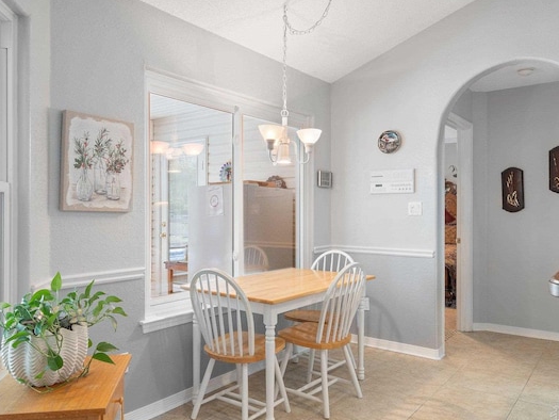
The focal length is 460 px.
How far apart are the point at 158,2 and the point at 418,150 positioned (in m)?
2.36

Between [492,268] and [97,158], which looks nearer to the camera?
[97,158]

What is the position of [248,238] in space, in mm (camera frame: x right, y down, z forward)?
(-245, 223, 3594)

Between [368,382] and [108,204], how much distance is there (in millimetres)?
2172

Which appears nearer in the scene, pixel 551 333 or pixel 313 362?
pixel 313 362

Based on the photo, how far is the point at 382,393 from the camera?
3.06m

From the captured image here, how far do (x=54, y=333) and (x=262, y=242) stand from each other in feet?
7.83

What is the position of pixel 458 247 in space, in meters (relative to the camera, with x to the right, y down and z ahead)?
(1.84, 0.39, 4.72)

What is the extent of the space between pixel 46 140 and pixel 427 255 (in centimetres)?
297

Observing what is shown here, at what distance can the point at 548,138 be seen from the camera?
14.4 feet

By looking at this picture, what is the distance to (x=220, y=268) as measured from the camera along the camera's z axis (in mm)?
3412

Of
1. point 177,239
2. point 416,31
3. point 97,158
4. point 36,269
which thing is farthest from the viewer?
point 416,31

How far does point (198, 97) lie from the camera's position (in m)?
3.08

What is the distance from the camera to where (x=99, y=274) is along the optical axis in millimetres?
2420

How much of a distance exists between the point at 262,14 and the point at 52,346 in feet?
8.12

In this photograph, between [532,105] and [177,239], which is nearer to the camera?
[177,239]

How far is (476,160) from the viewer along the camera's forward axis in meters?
4.75

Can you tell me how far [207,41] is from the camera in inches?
122

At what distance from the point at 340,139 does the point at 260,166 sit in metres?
1.03

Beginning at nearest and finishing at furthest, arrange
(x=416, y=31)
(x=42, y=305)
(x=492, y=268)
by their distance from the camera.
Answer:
1. (x=42, y=305)
2. (x=416, y=31)
3. (x=492, y=268)

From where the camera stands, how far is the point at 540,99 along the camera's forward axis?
4.44 metres

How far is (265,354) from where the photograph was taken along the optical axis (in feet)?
8.25

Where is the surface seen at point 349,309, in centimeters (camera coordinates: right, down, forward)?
(43, 61, 280)
